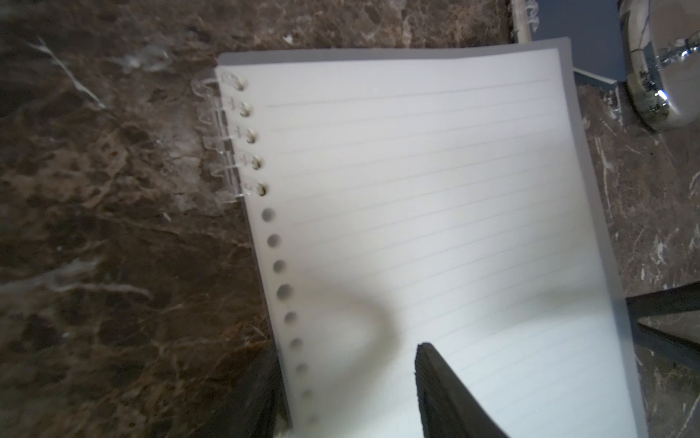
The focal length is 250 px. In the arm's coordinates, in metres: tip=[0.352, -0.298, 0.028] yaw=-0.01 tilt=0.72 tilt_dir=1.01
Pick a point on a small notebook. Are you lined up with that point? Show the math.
Small notebook: at (407, 168)
Where the gripper would land if lowered straight down: (337, 347)
Gap right in the image: about 0.028 m
Gap up in the image: about 0.073 m
Image right, in the arm's axes = (cos(yaw), sin(yaw)) = (cos(-0.01), sin(-0.01)) = (1.000, -0.010)
Image up, in the arm's axes = (-sin(yaw), cos(yaw)) = (0.010, 1.000)
Move = gap right * image right + gap up * image up = 0.028 * (1.000, -0.010) + 0.073 * (0.010, 1.000) = (0.029, 0.073) m
Goal = tip + move = (0.352, -0.298) + (0.029, 0.073) = (0.381, -0.225) m
Length of the move = sqrt(0.029^2 + 0.073^2) = 0.079 m
Lined up (within 0.02 m)? 0.079 >= 0.02, so no
